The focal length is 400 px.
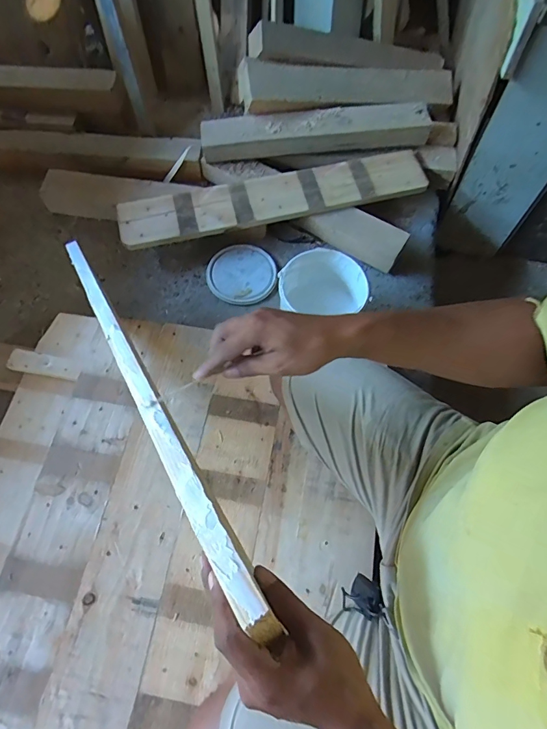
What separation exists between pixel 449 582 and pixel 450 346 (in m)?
0.208

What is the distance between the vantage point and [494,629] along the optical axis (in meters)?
0.243

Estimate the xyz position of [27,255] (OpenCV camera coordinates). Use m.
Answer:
(-0.668, -0.296, 1.096)

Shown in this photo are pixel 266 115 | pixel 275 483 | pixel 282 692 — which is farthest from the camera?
pixel 266 115

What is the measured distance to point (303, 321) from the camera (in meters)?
0.384

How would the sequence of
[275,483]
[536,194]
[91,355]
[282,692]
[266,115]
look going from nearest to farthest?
[282,692] < [275,483] < [91,355] < [266,115] < [536,194]

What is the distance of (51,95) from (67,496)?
1.177 meters

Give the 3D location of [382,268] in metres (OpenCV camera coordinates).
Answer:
(0.298, -0.262, 1.097)

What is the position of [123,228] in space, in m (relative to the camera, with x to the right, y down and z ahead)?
(-0.377, -0.343, 1.015)

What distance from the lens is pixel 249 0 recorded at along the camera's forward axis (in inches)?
46.91

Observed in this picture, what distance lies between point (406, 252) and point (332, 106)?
1.461 feet

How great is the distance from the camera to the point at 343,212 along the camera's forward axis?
3.465 feet

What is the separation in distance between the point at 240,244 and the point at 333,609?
2.876 ft

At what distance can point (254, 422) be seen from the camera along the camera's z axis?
2.508ft

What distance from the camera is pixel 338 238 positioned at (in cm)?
109.0

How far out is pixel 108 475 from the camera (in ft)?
2.374

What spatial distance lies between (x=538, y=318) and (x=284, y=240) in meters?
0.853

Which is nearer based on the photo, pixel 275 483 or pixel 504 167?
pixel 275 483

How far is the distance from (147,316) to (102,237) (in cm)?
29.9

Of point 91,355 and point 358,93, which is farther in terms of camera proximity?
point 358,93

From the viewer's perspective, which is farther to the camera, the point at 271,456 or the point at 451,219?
the point at 451,219

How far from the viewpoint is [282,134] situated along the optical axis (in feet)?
3.595

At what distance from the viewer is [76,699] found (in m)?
0.597
